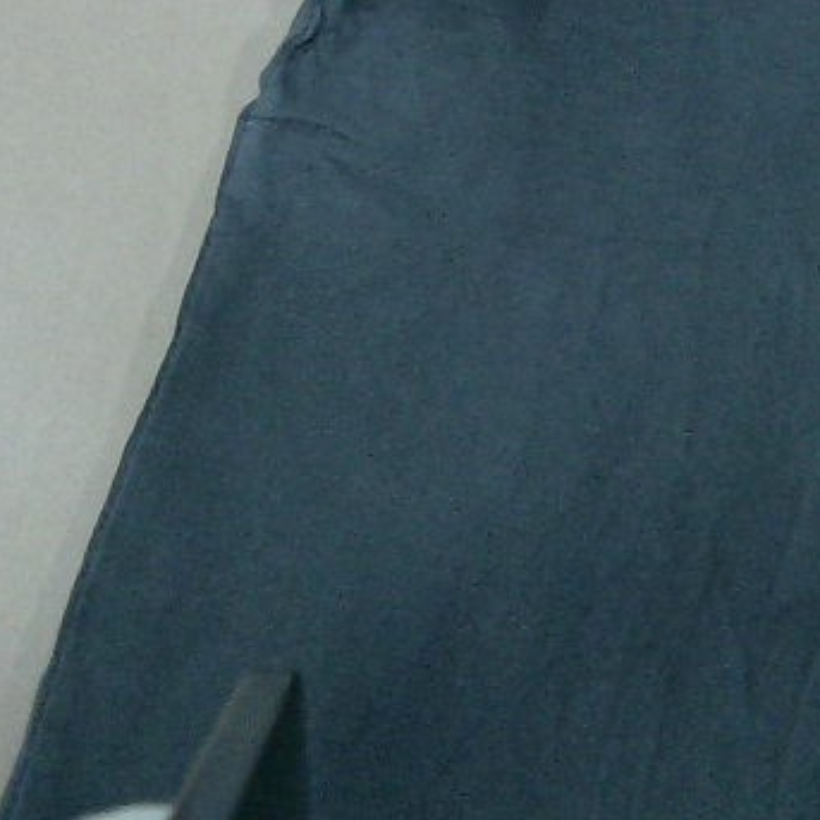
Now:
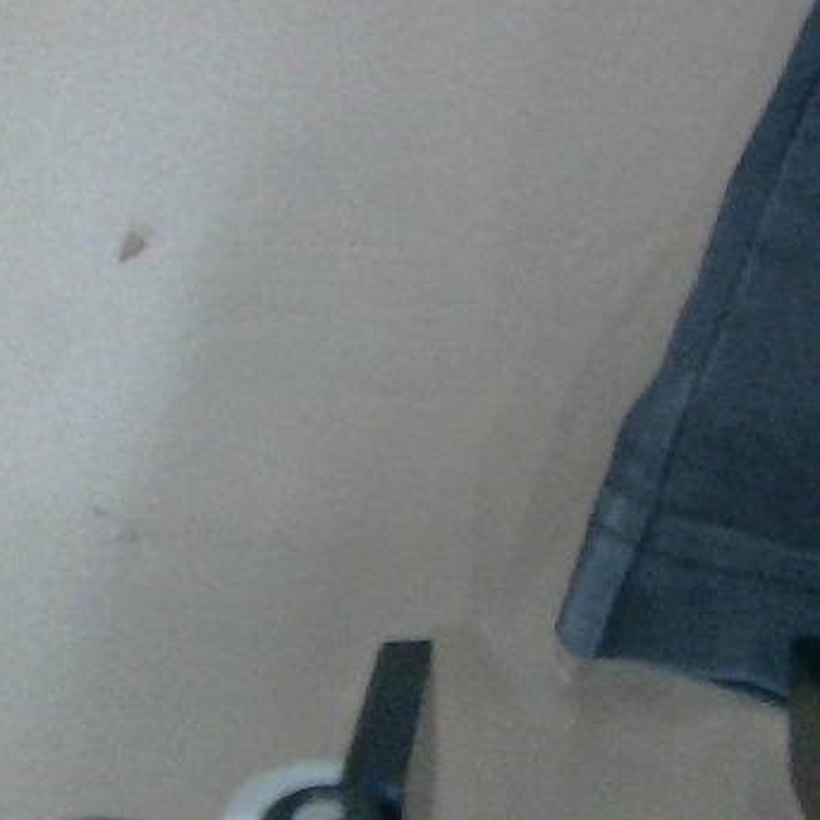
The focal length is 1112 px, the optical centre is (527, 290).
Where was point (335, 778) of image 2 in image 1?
on the gripper
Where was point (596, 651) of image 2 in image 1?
out of view
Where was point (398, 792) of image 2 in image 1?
on the gripper
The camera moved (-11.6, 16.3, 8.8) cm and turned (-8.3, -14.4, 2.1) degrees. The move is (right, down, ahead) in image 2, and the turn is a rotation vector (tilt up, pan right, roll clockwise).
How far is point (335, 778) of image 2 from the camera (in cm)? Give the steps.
Same point in image 1: it moves with the camera, so can't triangulate
Estimated depth: about 11.1 cm
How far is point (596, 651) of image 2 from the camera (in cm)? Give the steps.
Same point in image 1: out of view, so can't triangulate
Estimated depth: about 17.7 cm
